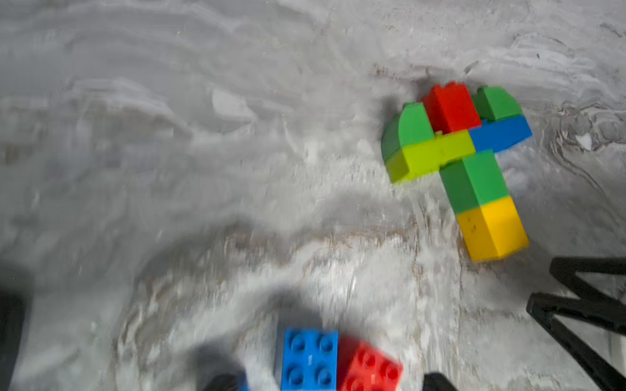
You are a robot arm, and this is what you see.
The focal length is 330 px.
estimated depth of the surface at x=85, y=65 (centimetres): 23.9
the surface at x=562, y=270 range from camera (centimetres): 23.2
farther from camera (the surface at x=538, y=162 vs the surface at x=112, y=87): surface at x=538, y=162
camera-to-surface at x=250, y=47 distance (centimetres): 27.2
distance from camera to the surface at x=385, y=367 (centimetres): 18.7
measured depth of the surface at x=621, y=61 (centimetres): 37.9
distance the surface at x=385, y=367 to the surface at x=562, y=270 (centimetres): 15.8
